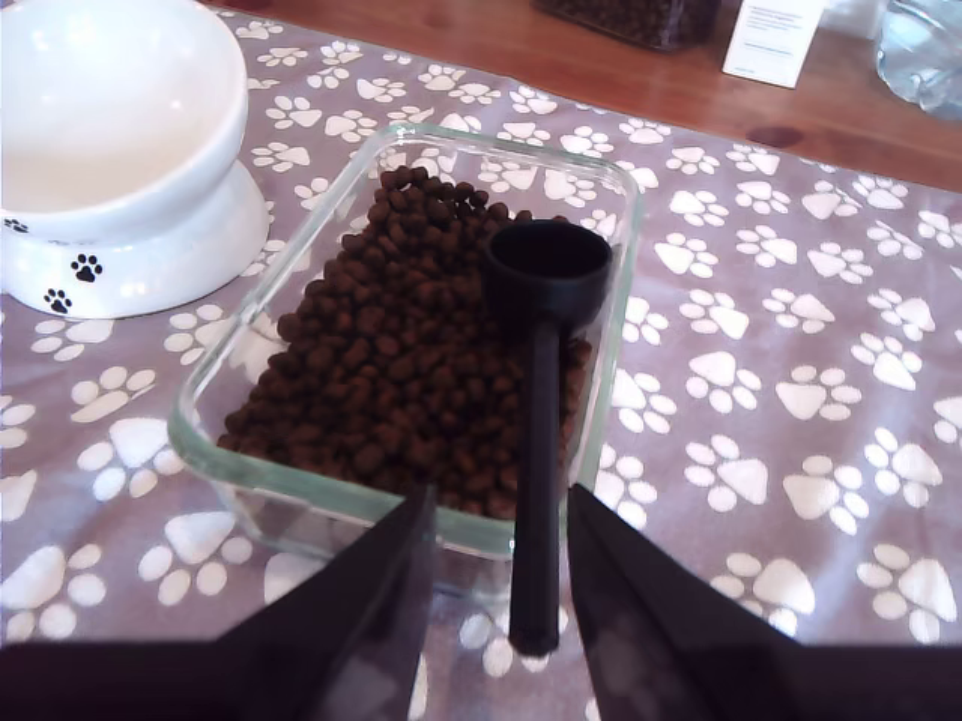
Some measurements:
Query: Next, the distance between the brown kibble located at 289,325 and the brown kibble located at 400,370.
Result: 40 millimeters
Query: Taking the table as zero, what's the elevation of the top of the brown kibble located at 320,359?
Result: 46 millimeters
